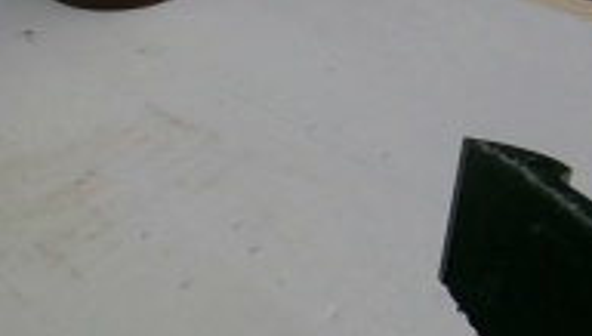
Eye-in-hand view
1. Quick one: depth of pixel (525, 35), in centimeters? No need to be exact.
42 cm.
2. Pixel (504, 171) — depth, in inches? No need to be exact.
4 in.
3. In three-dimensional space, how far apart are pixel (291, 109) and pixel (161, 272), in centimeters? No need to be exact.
13 cm.
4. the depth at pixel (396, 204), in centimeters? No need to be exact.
30 cm.
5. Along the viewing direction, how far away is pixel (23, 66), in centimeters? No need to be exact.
36 cm.
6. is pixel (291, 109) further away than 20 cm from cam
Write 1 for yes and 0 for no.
1
